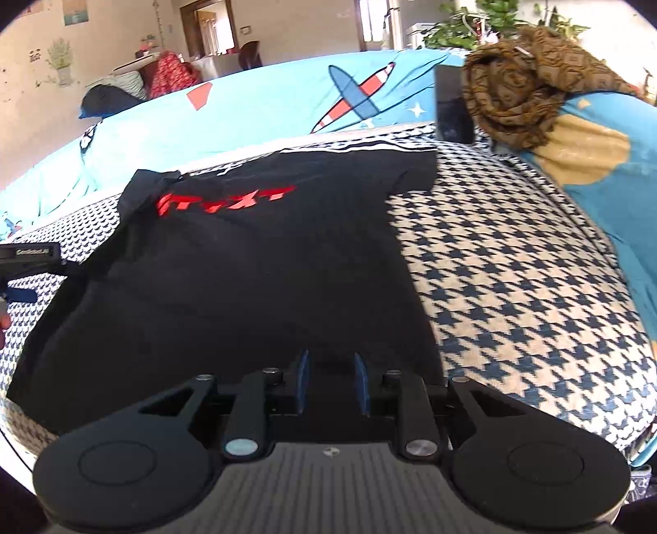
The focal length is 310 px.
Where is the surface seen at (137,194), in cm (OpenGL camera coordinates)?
(-29.5, 13.9, -38.6)

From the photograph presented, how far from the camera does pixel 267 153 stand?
0.52 meters

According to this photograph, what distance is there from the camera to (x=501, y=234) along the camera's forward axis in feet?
0.84

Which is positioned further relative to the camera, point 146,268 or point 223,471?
point 146,268

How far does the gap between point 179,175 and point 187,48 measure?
15.370 ft

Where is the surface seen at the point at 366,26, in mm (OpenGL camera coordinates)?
(491, 3589, -3092)

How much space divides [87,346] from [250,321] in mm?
189

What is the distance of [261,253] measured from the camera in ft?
0.93

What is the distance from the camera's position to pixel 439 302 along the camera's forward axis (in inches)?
8.36

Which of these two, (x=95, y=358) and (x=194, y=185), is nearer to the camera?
(x=95, y=358)

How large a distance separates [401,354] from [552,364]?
108 mm

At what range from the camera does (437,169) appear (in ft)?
1.19

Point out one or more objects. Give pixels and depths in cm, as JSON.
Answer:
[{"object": "houndstooth sofa seat", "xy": [513, 263], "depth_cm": 22.8}, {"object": "bunched brown patterned cloth", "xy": [526, 86], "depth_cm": 25.8}, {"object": "dark box", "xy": [452, 107], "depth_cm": 47.2}, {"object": "black T-shirt", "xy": [255, 279], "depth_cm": 25.6}]

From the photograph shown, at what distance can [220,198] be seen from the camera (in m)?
0.39

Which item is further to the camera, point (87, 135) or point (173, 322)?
point (87, 135)

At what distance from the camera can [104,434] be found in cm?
5.0

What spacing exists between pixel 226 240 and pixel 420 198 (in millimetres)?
218

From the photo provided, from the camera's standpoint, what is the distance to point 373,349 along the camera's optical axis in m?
0.19
